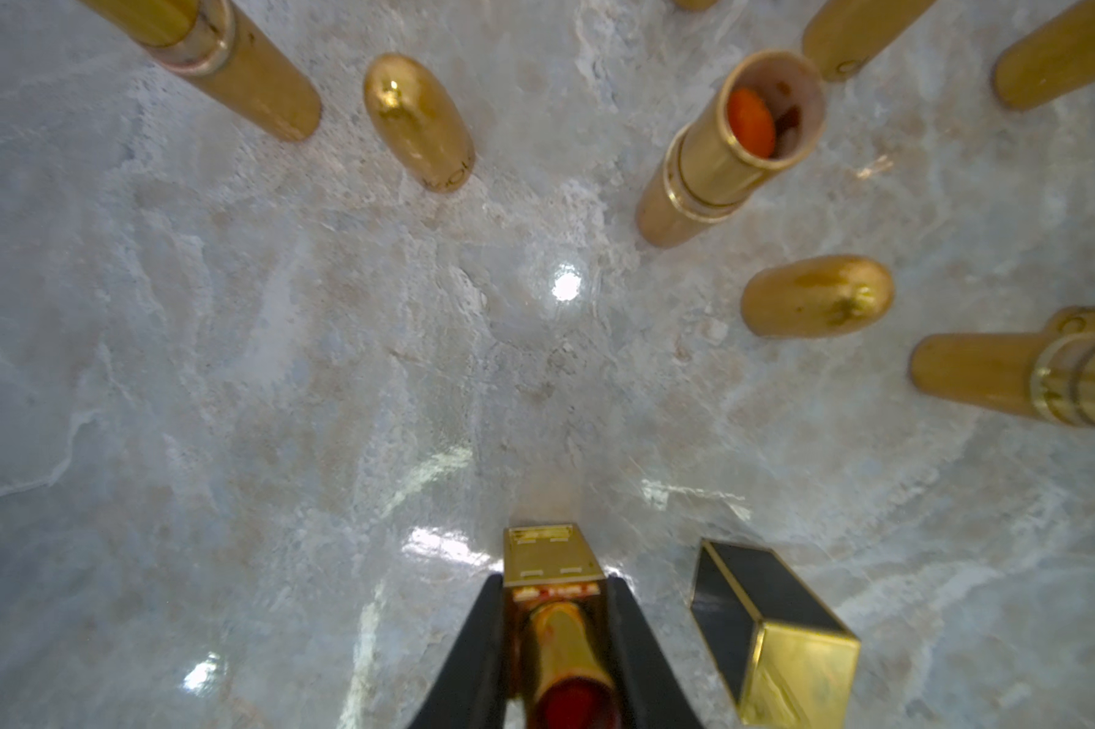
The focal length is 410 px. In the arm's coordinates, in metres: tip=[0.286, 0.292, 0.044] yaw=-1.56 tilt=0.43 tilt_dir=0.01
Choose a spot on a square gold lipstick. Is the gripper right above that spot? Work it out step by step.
Square gold lipstick: at (553, 630)
Where the gripper would land: (564, 596)
Offset right in the image ≈ -0.002 m
Offset up in the image ≈ 0.008 m, ignoring height (the point only appears below the landing spot because of the viewpoint)
Image right, in the arm's axes = (cos(yaw), sin(yaw)) = (cos(-1.56), sin(-1.56)) = (0.011, -1.000)
Image up, in the arm's axes = (-sin(yaw), cos(yaw)) = (1.000, 0.011)
Move = offset right × image right + offset up × image up = -0.002 × (0.011, -1.000) + 0.008 × (1.000, 0.011) = (0.008, 0.002) m
New position = tip + move = (0.286, 0.292) + (0.008, 0.002) = (0.294, 0.294) m
Length of the move = √(0.008² + 0.002²) = 0.008 m
Lined up (within 0.02 m)? 0.008 < 0.02, so yes
